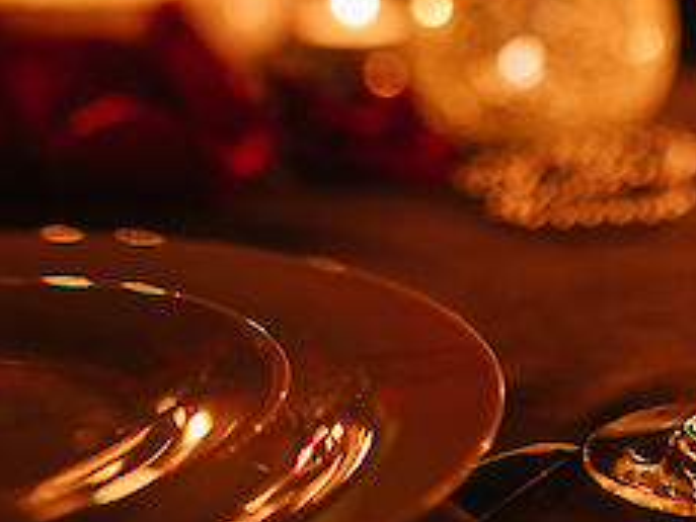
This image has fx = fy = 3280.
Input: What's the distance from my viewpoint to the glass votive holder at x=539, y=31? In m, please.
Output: 0.955
